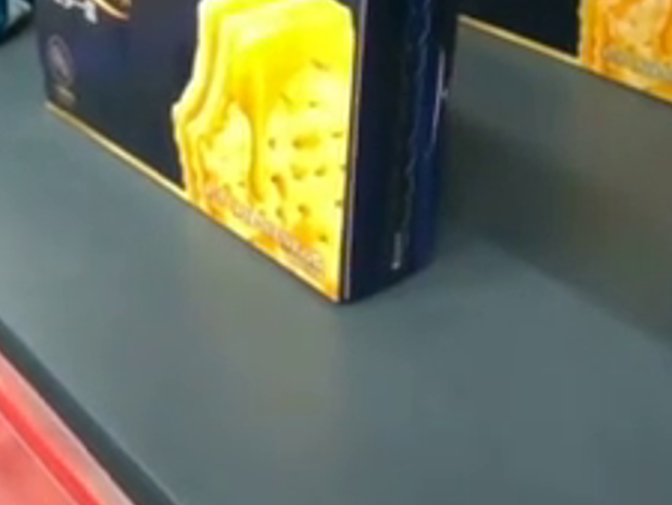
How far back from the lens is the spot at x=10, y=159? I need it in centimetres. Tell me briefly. The camera is separated from the spot at x=10, y=159 by 35.2 cm.
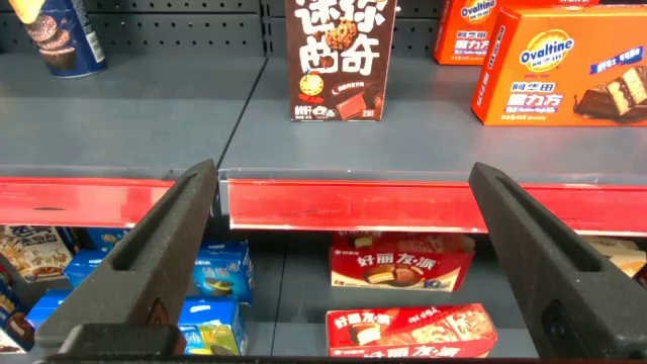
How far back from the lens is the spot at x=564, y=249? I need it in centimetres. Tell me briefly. The camera is separated from the spot at x=564, y=249 by 8.4 cm.
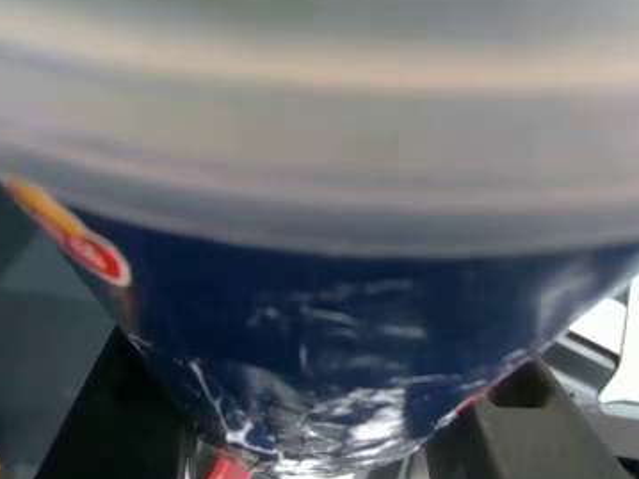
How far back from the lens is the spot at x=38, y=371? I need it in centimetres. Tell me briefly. The camera is separated from the spot at x=38, y=371 by 26.8 cm.
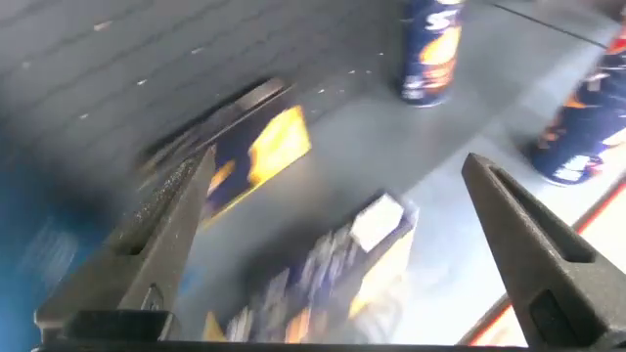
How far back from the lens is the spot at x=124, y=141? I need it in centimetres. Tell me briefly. The camera is separated from the spot at x=124, y=141 by 29.2 cm.
